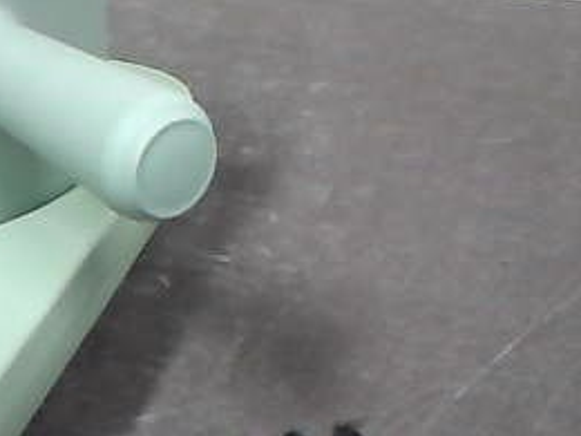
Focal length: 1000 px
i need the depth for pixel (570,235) 421 millimetres
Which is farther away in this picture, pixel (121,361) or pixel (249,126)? Pixel (249,126)
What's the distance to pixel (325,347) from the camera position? 351 millimetres
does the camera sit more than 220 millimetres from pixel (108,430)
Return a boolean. True
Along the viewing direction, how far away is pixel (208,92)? 539 millimetres
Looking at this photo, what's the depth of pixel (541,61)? 591 millimetres
